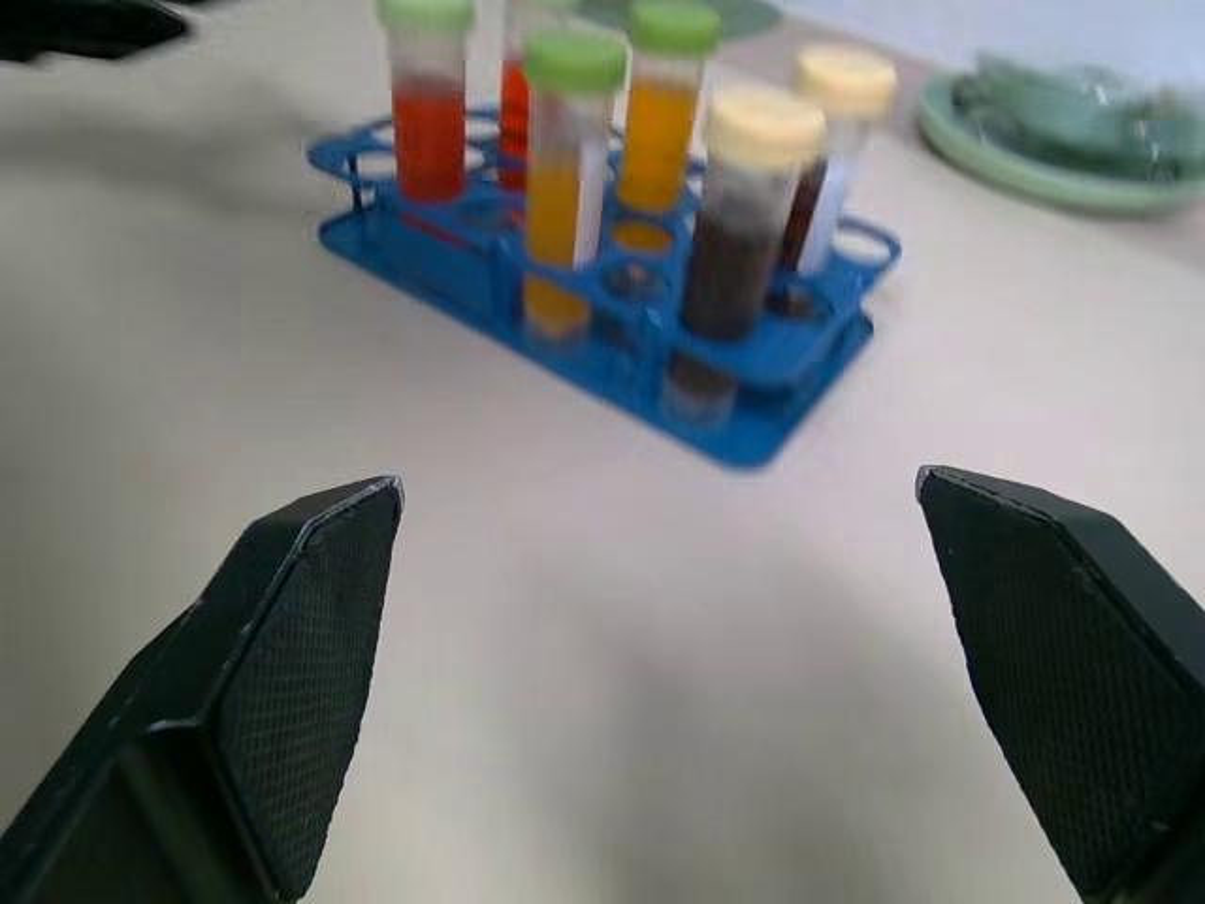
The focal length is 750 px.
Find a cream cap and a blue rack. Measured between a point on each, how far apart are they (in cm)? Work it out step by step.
Cream cap: at (851, 83), depth ≈ 24.8 cm
Blue rack: at (612, 366), depth ≈ 28.9 cm
Offset in the image plane ≈ 12.0 cm
Depth offset = 28.9 − 24.8 = 4.1 cm
Straight-line distance = √(offset in the image plane² + depth offset²) = √(12.0² + 4.1²) = 12.7 cm
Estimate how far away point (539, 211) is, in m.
0.27
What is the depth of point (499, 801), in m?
0.18
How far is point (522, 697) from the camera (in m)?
0.20
